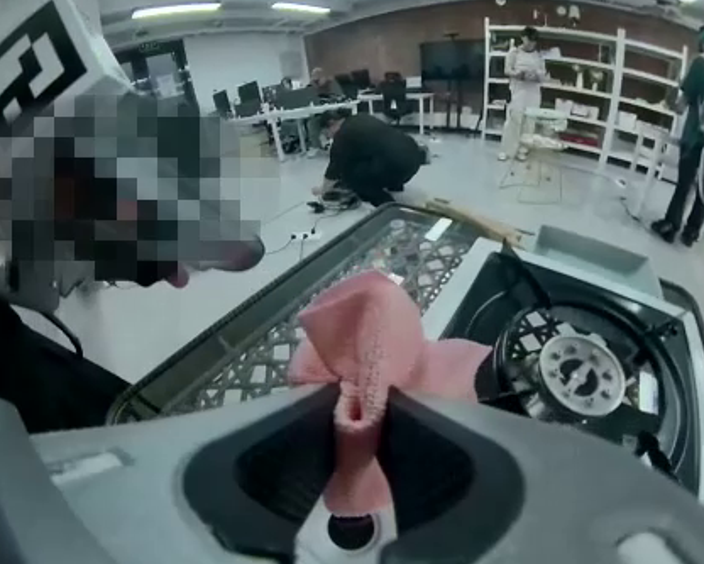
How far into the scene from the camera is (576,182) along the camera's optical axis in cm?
211.0

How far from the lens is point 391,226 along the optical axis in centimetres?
47.5

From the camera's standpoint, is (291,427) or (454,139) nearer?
(291,427)

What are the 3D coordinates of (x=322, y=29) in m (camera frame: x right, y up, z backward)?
(-0.705, 5.292, -3.904)

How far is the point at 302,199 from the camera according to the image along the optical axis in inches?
91.72

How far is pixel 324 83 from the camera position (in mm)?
2803

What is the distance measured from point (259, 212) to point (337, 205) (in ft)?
2.424

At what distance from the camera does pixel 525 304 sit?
18.6cm

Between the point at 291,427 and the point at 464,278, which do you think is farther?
the point at 464,278

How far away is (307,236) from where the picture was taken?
5.856ft

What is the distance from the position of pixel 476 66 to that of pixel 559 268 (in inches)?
192.66

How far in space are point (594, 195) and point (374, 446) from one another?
313.6 centimetres

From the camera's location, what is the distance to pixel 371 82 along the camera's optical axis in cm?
412.1

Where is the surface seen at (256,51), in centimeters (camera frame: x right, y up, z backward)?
(-204.1, 465.1, -386.8)

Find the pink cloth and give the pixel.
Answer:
(364, 332)

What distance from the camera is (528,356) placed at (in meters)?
0.158

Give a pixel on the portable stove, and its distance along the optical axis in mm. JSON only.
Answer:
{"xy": [591, 368], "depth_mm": 141}

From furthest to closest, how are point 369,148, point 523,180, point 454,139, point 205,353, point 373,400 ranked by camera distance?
1. point 454,139
2. point 523,180
3. point 369,148
4. point 205,353
5. point 373,400

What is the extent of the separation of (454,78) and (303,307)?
4989 millimetres
